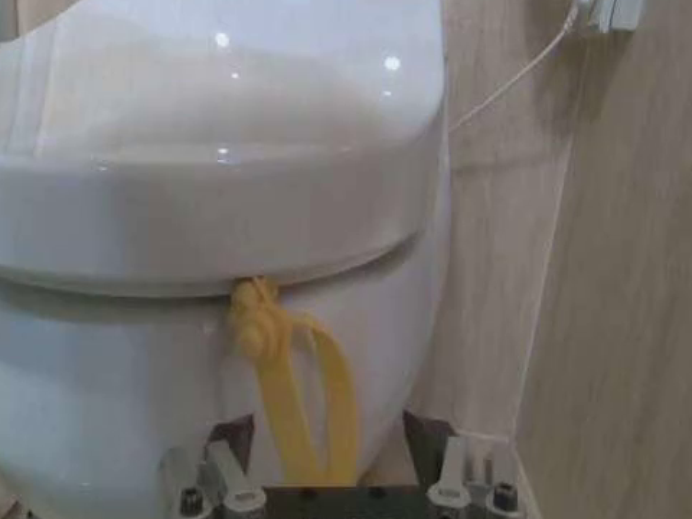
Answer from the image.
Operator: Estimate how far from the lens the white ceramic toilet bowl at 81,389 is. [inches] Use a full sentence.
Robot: The white ceramic toilet bowl at 81,389 is at a depth of 7.5 in.
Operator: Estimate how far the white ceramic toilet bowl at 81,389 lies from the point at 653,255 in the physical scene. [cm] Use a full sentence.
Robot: In the real scene, the point at 653,255 and the white ceramic toilet bowl at 81,389 are separated by 60.1 cm, point to point.
